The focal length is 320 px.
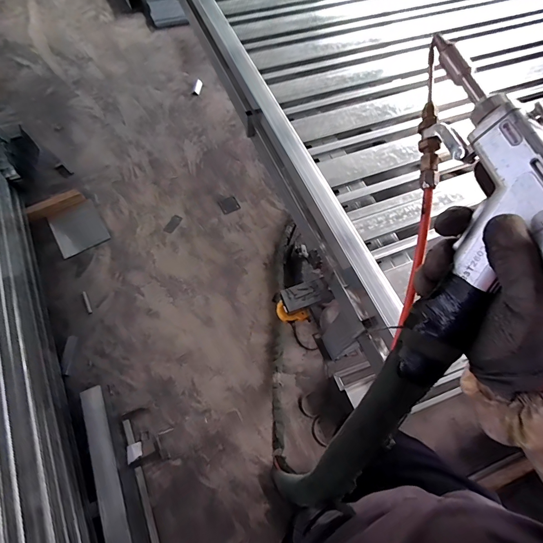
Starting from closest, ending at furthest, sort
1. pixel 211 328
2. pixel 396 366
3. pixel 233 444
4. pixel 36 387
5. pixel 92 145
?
pixel 396 366, pixel 36 387, pixel 233 444, pixel 211 328, pixel 92 145

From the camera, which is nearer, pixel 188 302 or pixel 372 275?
pixel 372 275

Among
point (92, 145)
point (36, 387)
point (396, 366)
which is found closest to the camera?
point (396, 366)

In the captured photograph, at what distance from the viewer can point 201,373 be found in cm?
139.5

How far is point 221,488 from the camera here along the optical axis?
122.6 centimetres

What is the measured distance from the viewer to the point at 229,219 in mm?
1792

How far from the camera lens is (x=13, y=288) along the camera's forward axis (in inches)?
49.55

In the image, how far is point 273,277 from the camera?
1614 millimetres

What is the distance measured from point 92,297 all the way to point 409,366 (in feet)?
5.281

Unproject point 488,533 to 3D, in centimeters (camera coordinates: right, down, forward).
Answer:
(20.5, 24.7, 30.4)

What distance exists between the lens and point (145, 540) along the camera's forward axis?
3.739 ft

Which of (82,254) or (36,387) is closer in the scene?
(36,387)

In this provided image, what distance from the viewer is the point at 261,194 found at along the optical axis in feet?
6.034

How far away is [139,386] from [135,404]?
7.0cm

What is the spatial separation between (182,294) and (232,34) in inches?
42.42

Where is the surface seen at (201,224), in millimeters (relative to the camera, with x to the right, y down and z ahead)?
(-384, -255, 1755)

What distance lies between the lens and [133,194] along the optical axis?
186.9cm

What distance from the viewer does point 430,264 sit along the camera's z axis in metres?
0.247

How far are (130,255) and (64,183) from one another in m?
0.654

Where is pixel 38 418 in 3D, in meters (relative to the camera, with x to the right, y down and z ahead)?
(-0.768, 0.485, 1.063)

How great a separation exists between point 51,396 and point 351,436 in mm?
1264

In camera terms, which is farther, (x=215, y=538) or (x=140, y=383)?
(x=140, y=383)

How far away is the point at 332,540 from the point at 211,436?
102.2 centimetres
